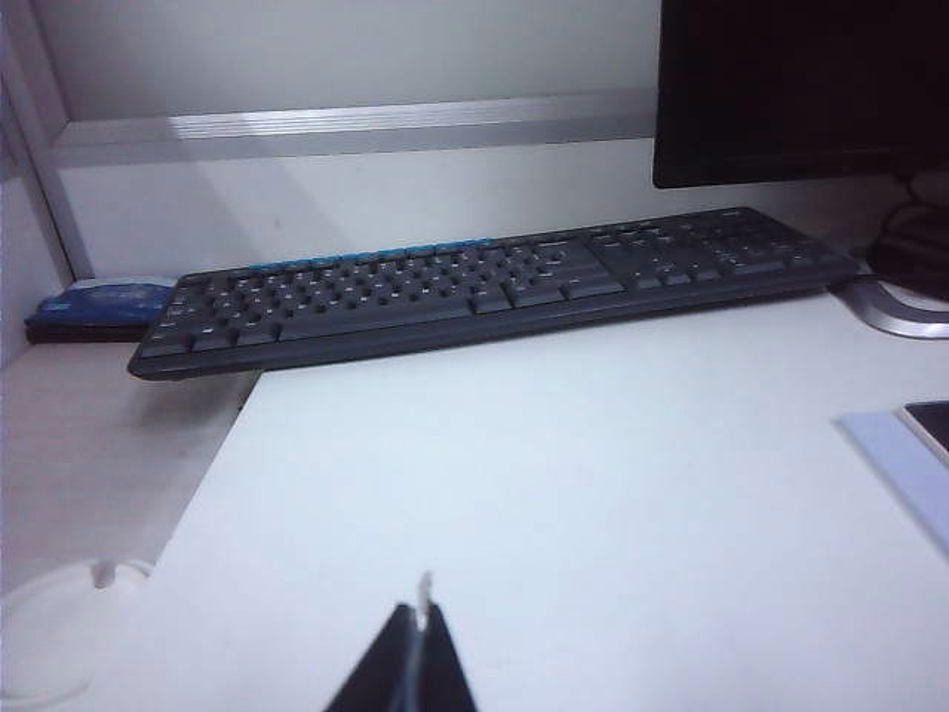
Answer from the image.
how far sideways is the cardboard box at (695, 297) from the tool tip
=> not in this picture
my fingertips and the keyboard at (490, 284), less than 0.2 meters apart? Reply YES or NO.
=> NO
